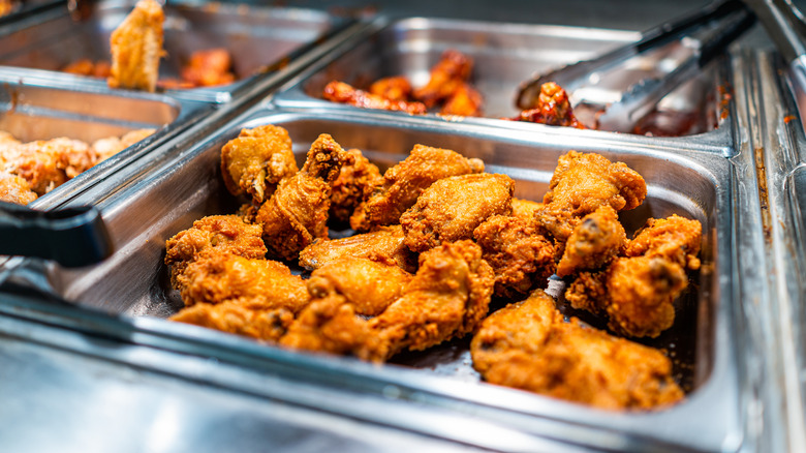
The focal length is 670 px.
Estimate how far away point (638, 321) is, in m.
0.339
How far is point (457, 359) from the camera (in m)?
0.363
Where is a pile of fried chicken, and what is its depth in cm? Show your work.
Location: (442, 266)
Endpoints: (174, 237), (678, 295)
Size in the image = √((678 - 174)² + (295 - 237)²) = 507 px
True size ≈ 27.2 cm
Depth = focal length × true size / size in the image = 670 × 27.2 / 507 = 35.9 cm
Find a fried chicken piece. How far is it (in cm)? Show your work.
Location: (569, 360)
Endpoints: (476, 333), (681, 391)
Size in the image = √((681 - 476)² + (391 - 333)²) = 213 px
True size ≈ 9.8 cm
Depth = focal length × true size / size in the image = 670 × 9.8 / 213 = 30.8 cm
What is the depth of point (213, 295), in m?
0.346
